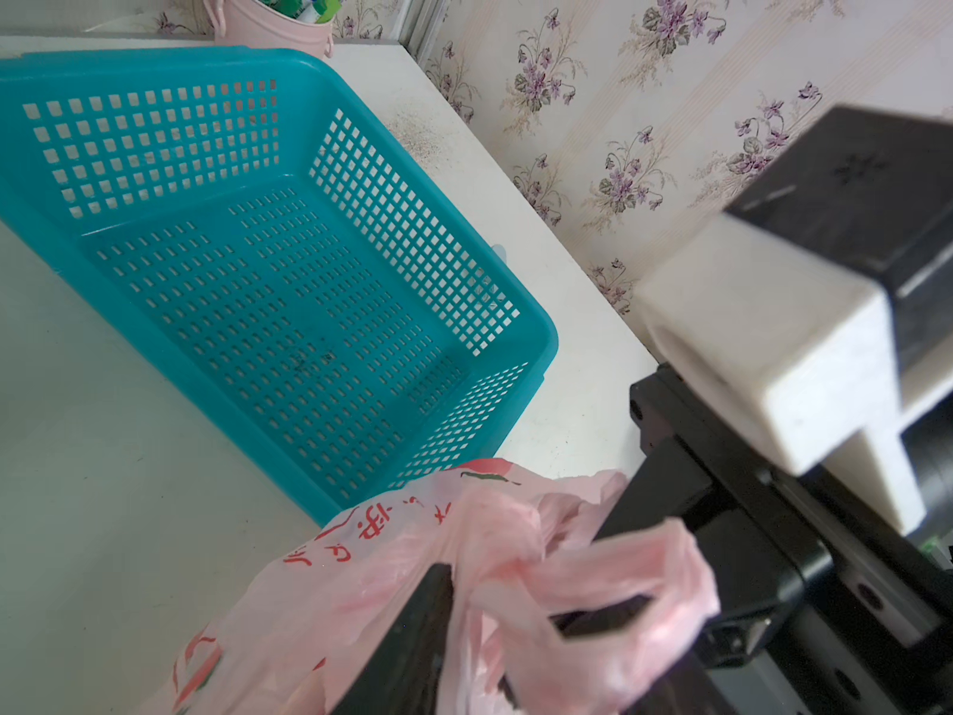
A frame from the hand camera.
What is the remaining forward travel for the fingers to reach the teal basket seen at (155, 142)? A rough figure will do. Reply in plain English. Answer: 27 cm along the approach axis.
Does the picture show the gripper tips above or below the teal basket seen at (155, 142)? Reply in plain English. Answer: The gripper tips appear below the teal basket seen at (155, 142) in the picture.
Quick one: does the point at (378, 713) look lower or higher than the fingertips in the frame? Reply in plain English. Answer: In the frame, the point at (378, 713) appears lower than the fingertips.
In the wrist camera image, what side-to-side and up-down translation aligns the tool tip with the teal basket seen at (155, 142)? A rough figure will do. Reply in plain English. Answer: Move 28 cm left and 8 cm up.
